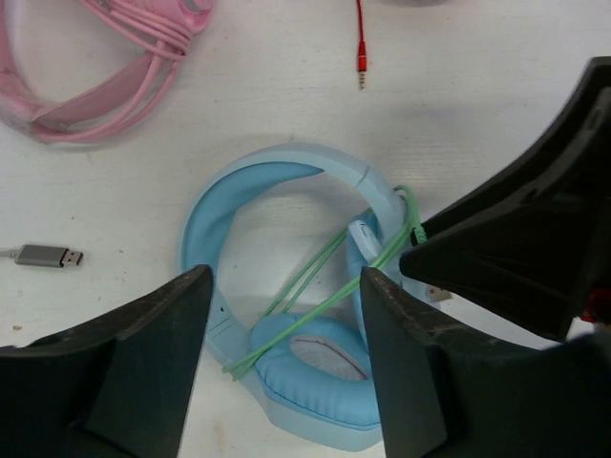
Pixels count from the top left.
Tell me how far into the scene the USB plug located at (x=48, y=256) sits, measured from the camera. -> 0.295 m
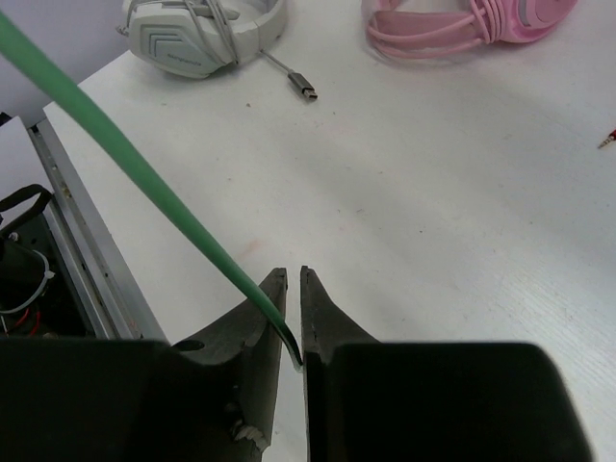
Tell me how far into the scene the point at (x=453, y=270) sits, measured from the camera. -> 0.298 m
